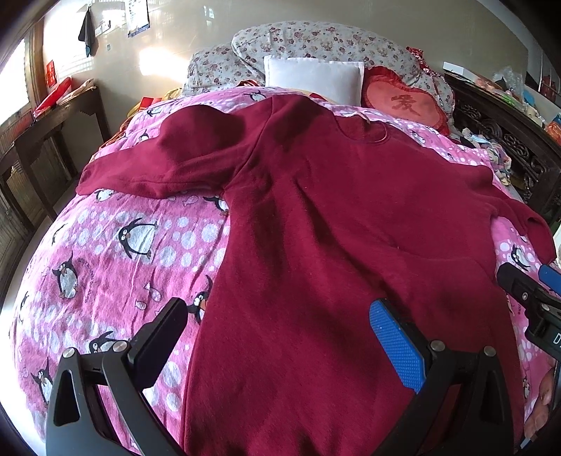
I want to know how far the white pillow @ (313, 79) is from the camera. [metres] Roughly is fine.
about 0.64 metres
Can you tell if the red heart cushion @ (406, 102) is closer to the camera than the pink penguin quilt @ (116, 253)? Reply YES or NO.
NO
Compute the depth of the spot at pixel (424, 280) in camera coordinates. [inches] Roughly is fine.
about 6 inches
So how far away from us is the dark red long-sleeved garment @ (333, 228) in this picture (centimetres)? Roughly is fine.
about 22 centimetres
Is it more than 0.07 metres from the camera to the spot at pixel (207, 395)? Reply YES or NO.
YES
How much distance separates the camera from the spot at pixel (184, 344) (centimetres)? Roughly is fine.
about 15 centimetres
